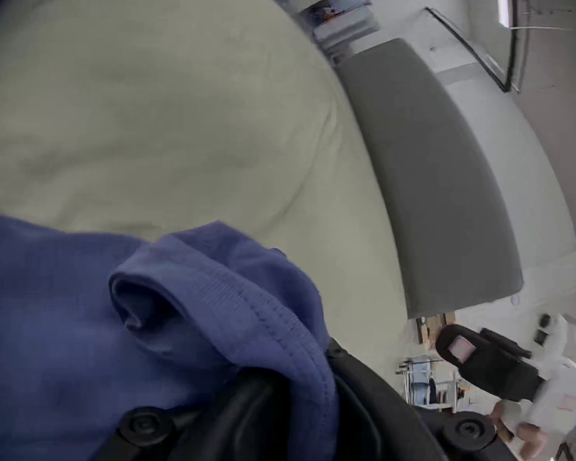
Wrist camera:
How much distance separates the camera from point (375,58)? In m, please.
0.959 m
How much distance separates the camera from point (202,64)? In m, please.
0.220 m
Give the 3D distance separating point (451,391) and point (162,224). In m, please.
3.767 m
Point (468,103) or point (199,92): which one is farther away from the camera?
point (468,103)
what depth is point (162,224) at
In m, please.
0.145 m
